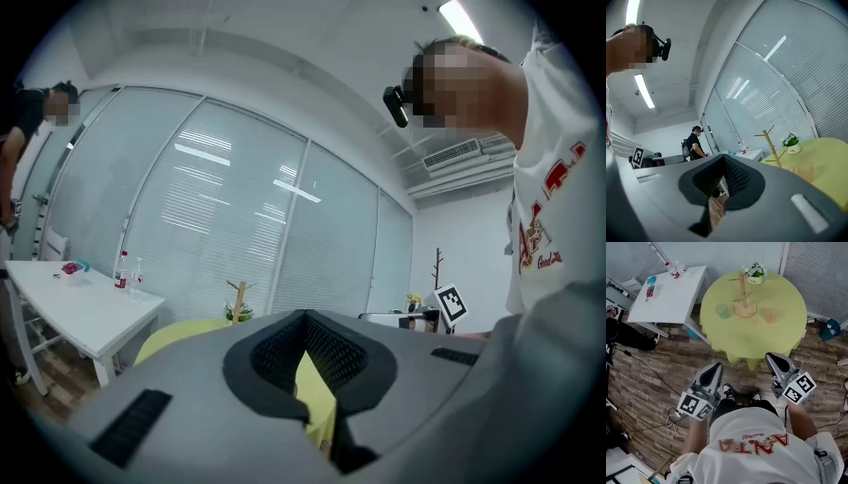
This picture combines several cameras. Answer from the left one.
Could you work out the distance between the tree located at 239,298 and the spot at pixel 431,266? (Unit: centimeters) 260.9 cm.
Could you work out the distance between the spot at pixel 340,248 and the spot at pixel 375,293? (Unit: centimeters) 75.4 cm.
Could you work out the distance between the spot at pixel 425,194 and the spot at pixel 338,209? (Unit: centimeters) 185.8 cm.
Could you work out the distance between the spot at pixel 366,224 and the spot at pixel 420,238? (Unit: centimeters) 140.7 cm.
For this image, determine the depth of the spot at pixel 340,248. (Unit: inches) 51.8 in.
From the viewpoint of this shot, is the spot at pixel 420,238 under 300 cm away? Yes.
